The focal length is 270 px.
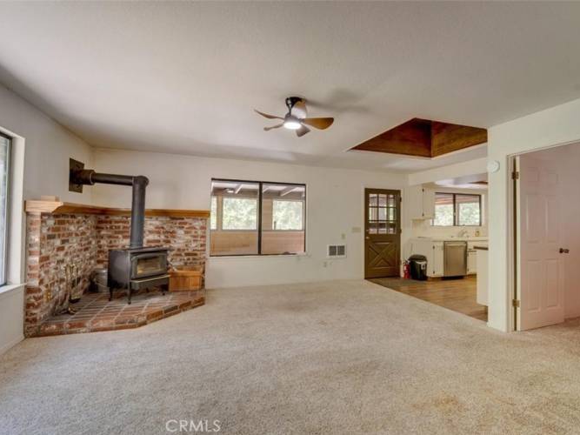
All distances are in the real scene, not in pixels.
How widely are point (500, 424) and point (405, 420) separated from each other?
569 mm

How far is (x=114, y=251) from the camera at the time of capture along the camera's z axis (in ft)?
13.1

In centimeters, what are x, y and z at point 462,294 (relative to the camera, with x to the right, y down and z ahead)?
(308, 137, 472)

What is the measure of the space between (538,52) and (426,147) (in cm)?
285

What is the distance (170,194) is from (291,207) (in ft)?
11.2

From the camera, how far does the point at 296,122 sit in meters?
2.65

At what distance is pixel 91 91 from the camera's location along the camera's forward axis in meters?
2.71

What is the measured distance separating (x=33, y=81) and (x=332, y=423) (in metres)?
3.62

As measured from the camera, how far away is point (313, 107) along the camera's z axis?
2.86 m

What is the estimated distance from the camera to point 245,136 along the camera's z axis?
3.88 metres

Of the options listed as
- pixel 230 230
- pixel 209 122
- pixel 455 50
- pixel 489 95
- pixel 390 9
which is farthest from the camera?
pixel 230 230

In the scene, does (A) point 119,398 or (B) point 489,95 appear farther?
(B) point 489,95

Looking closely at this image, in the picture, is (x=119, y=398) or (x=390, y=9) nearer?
(x=390, y=9)

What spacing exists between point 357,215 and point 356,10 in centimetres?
492

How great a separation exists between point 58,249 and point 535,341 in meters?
5.51

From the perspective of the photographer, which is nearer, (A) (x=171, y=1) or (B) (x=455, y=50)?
(A) (x=171, y=1)

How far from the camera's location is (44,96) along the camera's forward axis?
9.32ft

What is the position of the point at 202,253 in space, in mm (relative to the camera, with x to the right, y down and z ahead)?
(-1563, 649, 5050)

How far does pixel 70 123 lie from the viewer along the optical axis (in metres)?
3.65

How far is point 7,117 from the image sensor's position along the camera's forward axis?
8.86ft

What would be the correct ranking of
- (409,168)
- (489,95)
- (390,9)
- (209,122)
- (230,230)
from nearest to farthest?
(390,9), (489,95), (209,122), (409,168), (230,230)

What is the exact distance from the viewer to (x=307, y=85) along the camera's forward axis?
238 centimetres

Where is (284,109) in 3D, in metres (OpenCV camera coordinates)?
(-0.05, -1.15, 2.92)
